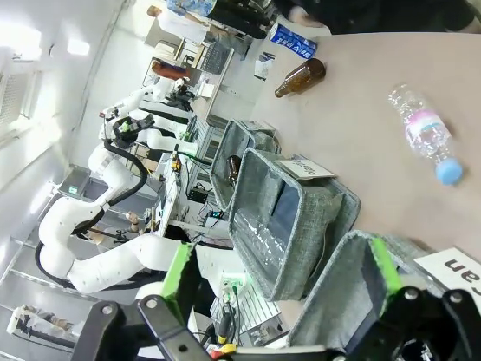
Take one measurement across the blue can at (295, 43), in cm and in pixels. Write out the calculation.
Actual size ≈ 13.3 cm
Opposite edges: (271, 30), (315, 53)
Size in the image = √((315 − 271)² + (53 − 30)²) = 50 px
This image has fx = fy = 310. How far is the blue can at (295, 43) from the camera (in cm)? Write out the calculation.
Distance = focal length × actual size ÷ size in the image = 310 × 13.3 ÷ 50 = 82.5 cm
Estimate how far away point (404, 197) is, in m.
0.421
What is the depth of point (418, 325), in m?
0.089
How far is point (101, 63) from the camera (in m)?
5.060
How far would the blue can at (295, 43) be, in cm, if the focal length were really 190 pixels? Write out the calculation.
Distance = focal length × actual size ÷ size in the image = 190 × 13.3 ÷ 50 = 50.5 cm
